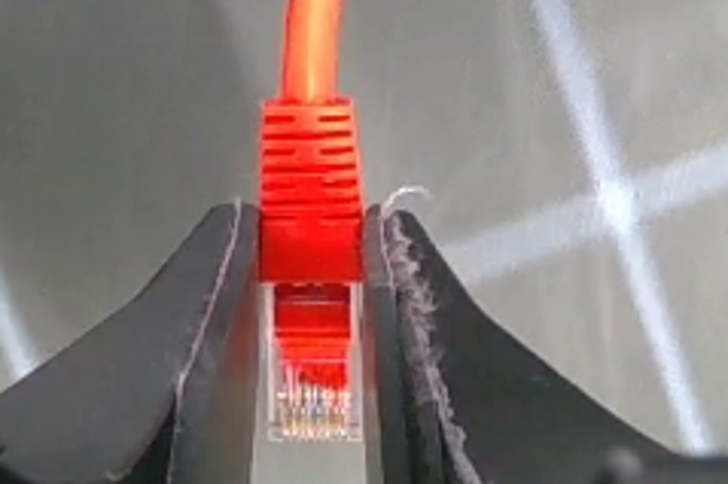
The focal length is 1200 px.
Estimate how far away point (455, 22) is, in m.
0.198
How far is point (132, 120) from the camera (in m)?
0.198
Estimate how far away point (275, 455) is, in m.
0.205
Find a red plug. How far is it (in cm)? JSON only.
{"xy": [309, 202], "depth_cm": 14.0}
